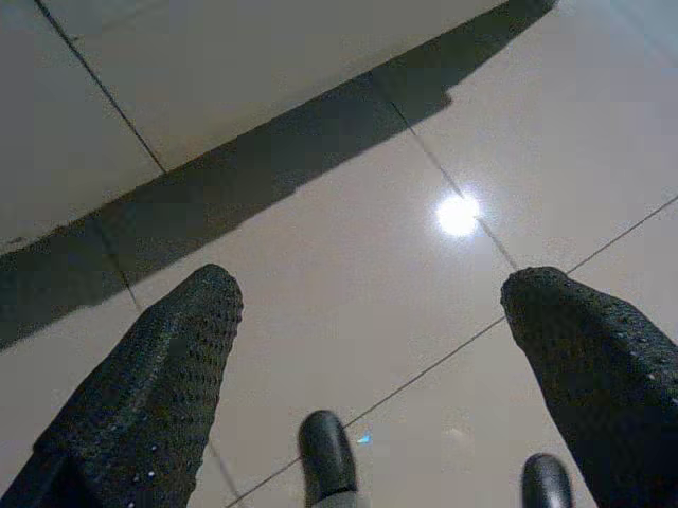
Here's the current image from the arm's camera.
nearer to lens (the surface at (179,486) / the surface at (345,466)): the surface at (179,486)
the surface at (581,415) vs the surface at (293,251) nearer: the surface at (581,415)
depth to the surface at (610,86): 85.0 cm
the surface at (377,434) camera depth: 63.1 cm
